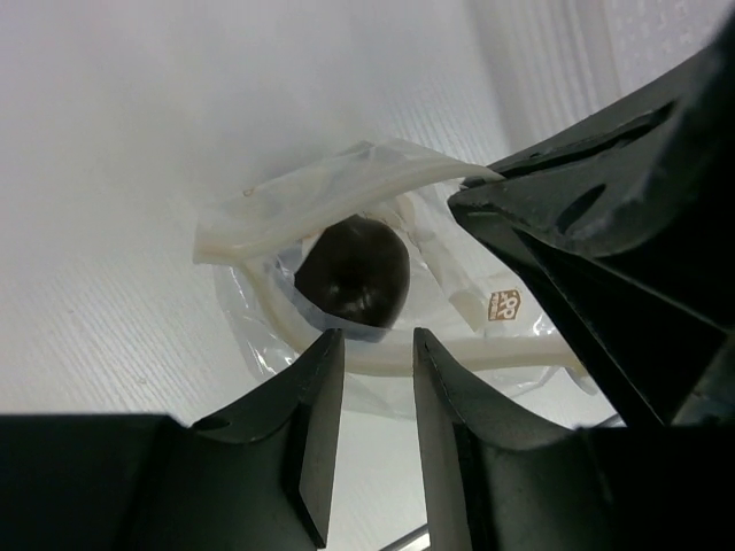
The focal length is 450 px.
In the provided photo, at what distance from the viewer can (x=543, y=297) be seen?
0.110m

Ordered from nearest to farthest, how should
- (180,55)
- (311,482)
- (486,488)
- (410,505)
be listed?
(486,488), (311,482), (180,55), (410,505)

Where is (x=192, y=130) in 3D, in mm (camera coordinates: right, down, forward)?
(-90, -73, 222)

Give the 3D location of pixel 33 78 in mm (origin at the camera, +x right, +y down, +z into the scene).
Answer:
(-158, -92, 206)

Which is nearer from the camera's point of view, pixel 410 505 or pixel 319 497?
pixel 319 497

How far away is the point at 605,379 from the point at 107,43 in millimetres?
247

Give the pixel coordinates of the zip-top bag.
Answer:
(333, 184)

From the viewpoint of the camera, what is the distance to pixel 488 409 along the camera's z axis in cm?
7.7

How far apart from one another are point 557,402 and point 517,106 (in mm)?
185

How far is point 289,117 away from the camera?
0.752ft

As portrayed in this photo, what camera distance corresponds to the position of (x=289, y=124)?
230mm

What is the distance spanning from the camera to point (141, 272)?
0.229 metres

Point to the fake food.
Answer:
(350, 273)

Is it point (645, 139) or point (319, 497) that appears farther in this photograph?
point (319, 497)

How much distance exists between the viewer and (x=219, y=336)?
242mm

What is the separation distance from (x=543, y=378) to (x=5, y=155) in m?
0.313

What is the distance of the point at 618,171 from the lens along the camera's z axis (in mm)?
60

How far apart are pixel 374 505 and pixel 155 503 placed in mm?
275

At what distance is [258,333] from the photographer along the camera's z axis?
9.64 inches
